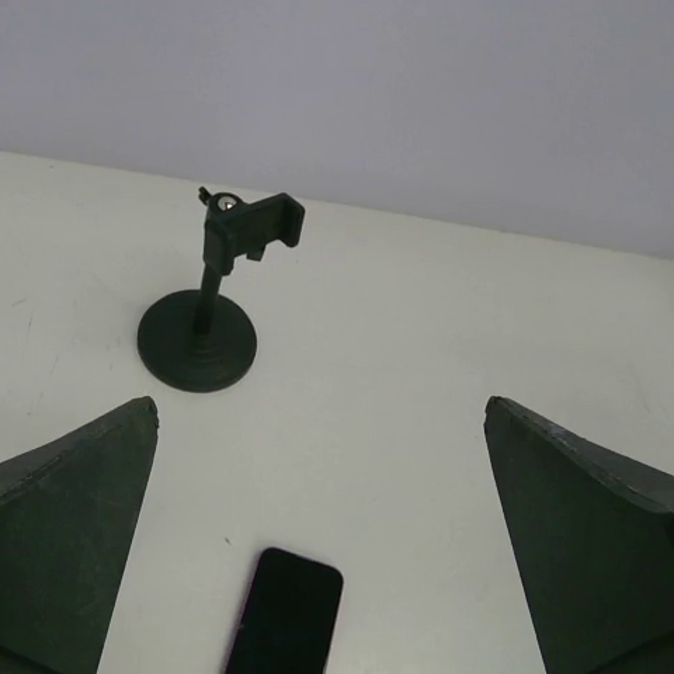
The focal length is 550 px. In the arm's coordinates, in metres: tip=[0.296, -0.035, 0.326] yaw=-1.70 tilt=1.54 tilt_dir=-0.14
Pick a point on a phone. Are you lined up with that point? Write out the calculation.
Phone: at (287, 624)
Spot straight below the gripper: (191, 627)
Offset right in the picture ≈ 0.069 m
Offset up in the picture ≈ 0.005 m
Picture right, in the arm's axes = (cos(yaw), sin(yaw)) = (cos(-1.70), sin(-1.70)) = (-0.129, -0.992)
Picture up, in the arm's axes = (-sin(yaw), cos(yaw)) = (0.992, -0.129)
Move = offset right × picture right + offset up × picture up = 0.069 × (-0.129, -0.992) + 0.005 × (0.992, -0.129) = (-0.004, -0.069) m
Target = tip + move = (0.296, -0.035) + (-0.004, -0.069) = (0.292, -0.104) m
Length of the move = √((-0.004)² + (-0.069)²) = 0.069 m
Lined up (within 0.02 m)? 0.069 ≥ 0.02, so no
